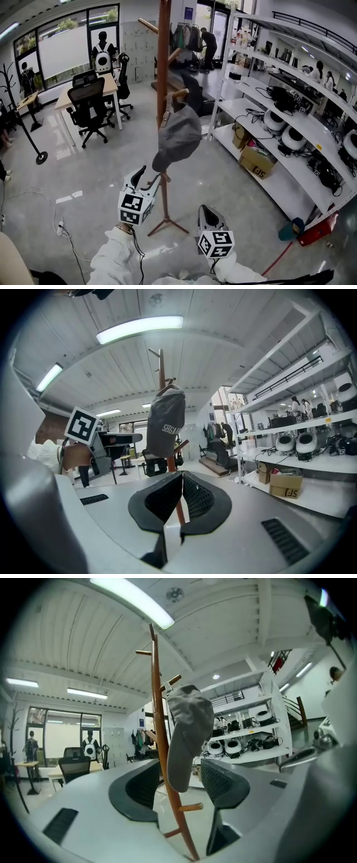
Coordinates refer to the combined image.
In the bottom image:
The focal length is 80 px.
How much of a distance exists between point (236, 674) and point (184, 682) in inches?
79.17

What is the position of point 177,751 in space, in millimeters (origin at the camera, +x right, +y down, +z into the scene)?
(-3, 57, 142)

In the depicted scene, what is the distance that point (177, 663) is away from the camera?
1.831 metres

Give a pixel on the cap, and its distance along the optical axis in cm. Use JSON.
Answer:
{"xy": [190, 731], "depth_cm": 14.6}

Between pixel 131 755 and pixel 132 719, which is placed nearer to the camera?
pixel 131 755

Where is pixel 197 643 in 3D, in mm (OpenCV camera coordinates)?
(361, -1560, 1338)

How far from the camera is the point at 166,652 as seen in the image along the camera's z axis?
4.816 ft

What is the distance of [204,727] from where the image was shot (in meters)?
0.157

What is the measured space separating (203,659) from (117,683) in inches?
96.92

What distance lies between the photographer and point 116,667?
1.491 metres

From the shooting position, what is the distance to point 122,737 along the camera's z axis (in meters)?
3.275

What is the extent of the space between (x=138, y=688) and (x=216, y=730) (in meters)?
2.606

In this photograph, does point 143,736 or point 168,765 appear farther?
point 143,736

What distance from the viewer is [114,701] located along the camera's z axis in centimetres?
293.9

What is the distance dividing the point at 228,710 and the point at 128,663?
7.463 feet

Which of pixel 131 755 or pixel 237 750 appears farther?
pixel 131 755

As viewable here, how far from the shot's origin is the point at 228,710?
1285 millimetres

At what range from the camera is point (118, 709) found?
139.86 inches
